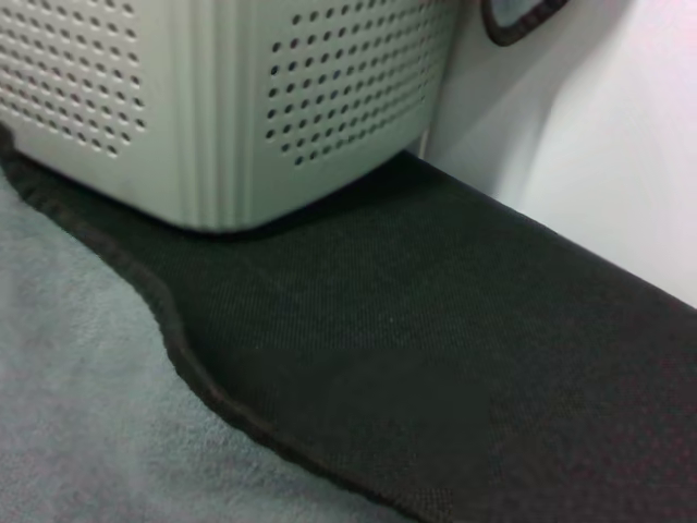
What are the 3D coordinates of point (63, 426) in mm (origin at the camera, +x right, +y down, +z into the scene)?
(-101, 56, 230)

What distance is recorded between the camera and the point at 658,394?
0.275m

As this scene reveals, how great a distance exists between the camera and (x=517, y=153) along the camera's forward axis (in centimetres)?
43.5

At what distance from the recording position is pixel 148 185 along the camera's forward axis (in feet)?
1.047

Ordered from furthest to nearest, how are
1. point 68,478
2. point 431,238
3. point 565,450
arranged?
point 431,238 > point 565,450 > point 68,478

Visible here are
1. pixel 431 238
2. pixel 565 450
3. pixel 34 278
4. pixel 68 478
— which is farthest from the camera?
pixel 431 238

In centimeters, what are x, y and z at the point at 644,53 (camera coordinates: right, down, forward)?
(15.2, -11.1, 35.0)

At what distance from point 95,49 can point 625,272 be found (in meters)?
0.277

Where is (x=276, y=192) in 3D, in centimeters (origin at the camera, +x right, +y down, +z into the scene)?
(-4.0, -3.6, 33.0)

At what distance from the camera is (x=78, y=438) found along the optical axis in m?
0.227

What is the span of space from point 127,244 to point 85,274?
28 mm

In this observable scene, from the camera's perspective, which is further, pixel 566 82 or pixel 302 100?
pixel 566 82

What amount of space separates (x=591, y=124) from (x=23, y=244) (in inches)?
12.22

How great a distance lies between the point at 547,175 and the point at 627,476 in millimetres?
228

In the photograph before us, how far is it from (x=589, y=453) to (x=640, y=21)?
23.0 centimetres

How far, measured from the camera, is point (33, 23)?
1.001 feet

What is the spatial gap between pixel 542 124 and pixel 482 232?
9.5 centimetres

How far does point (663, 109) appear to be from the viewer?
35.2 centimetres

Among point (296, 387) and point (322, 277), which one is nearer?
point (296, 387)

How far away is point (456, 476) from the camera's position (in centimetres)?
23.0

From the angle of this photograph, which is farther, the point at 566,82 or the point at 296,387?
the point at 566,82

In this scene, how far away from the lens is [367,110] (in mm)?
360

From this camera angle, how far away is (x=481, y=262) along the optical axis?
0.344 meters
